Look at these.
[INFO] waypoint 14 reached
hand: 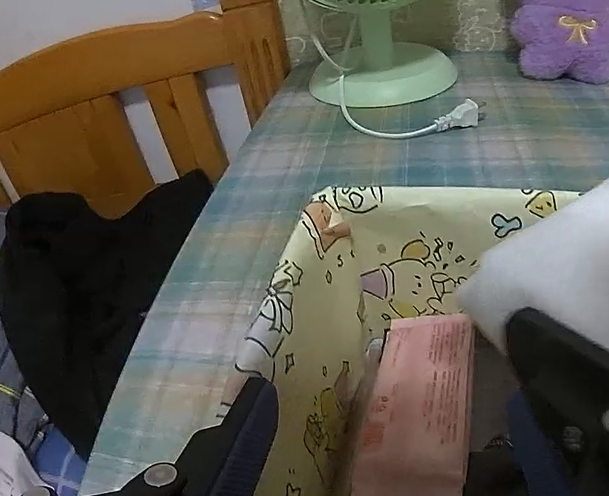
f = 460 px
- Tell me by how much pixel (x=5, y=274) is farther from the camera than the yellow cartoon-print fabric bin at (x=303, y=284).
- ~450 millimeters
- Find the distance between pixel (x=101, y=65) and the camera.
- ~637 millimeters
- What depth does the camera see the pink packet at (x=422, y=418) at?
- ~152 millimeters
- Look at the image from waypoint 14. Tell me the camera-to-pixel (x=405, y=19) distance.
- ~540 millimeters
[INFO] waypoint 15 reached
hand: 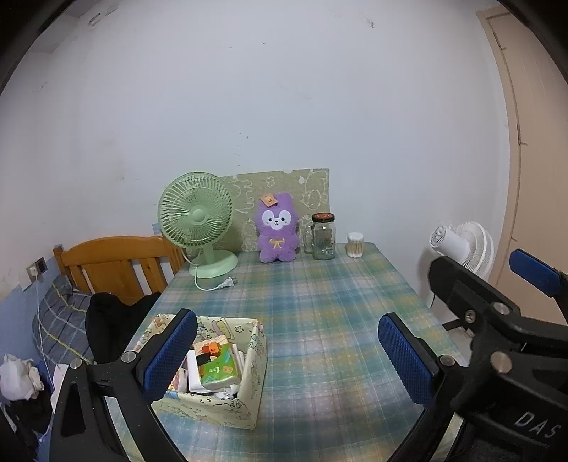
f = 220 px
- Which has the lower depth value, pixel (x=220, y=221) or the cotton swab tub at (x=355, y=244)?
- Pixel (x=220, y=221)
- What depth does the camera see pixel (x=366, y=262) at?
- ~662 millimeters
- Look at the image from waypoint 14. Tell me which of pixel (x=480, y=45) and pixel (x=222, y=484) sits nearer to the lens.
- Pixel (x=222, y=484)
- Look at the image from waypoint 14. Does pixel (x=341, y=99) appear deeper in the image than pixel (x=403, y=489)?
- Yes
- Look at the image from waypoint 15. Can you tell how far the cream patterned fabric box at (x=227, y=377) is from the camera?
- ~241 millimeters
